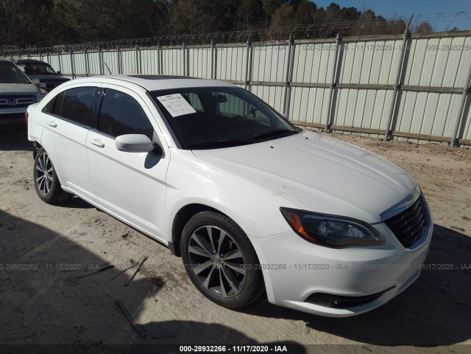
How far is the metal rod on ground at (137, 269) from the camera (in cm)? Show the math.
Opposite edges: (146, 256), (126, 286)
Physical size ≈ 34.2 cm
Size in pixels = sqrt((146 - 126)^2 + (286 - 256)^2) = 36 px
Focal length ≈ 350 px
Distance from the camera = focal length * physical size / size in pixels = 350 * 34.2 / 36 = 332.5 cm
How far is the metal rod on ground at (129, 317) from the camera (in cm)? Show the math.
Opposite edges: (115, 300), (145, 336)
Physical size ≈ 35.3 cm
Size in pixels = sqrt((145 - 115)^2 + (336 - 300)^2) = 47 px
Distance from the camera = focal length * physical size / size in pixels = 350 * 35.3 / 47 = 262.9 cm
